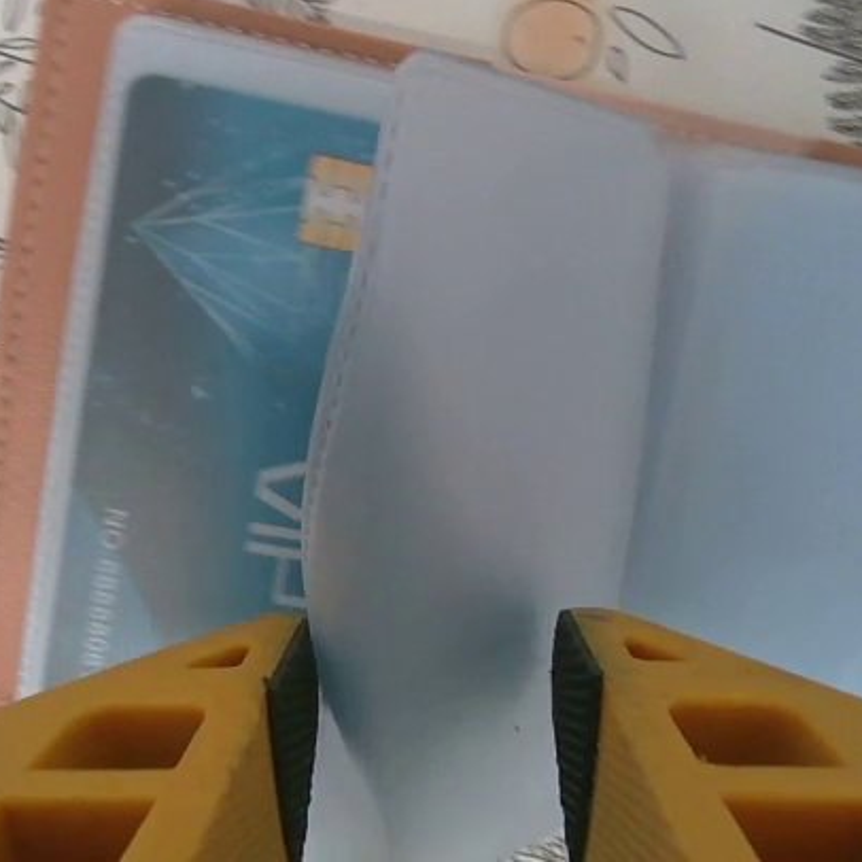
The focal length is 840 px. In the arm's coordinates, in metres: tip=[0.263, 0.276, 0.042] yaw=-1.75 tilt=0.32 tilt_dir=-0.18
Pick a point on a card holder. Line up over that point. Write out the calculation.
Card holder: at (11, 332)
Where the gripper would land: (436, 637)
Gap right in the image: about -0.059 m
Gap up in the image: about 0.033 m
Image right, in the arm's axes = (cos(yaw), sin(yaw)) = (cos(-1.75), sin(-1.75)) = (-0.178, -0.984)
Image up, in the arm's axes = (-sin(yaw), cos(yaw)) = (0.984, -0.178)
Move = gap right * image right + gap up * image up = -0.059 * (-0.178, -0.984) + 0.033 * (0.984, -0.178) = (0.043, 0.052) m
New position = tip + move = (0.263, 0.276) + (0.043, 0.052) = (0.306, 0.328) m
Distance to move = sqrt(0.043^2 + 0.052^2) = 0.067 m
Lined up before the move (within 0.02 m)? 0.067 >= 0.02, so no
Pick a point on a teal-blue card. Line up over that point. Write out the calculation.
Teal-blue card: at (175, 374)
Where the gripper would land: (436, 637)
Gap right in the image: about -0.035 m
Gap up in the image: about 0.028 m
Image right, in the arm's axes = (cos(yaw), sin(yaw)) = (cos(-1.75), sin(-1.75)) = (-0.178, -0.984)
Image up, in the arm's axes = (-sin(yaw), cos(yaw)) = (0.984, -0.178)
Move = gap right * image right + gap up * image up = -0.035 * (-0.178, -0.984) + 0.028 * (0.984, -0.178) = (0.034, 0.029) m
New position = tip + move = (0.263, 0.276) + (0.034, 0.029) = (0.297, 0.305) m
Distance to move = sqrt(0.034^2 + 0.029^2) = 0.045 m
Lined up before the move (within 0.02 m)? 0.045 >= 0.02, so no
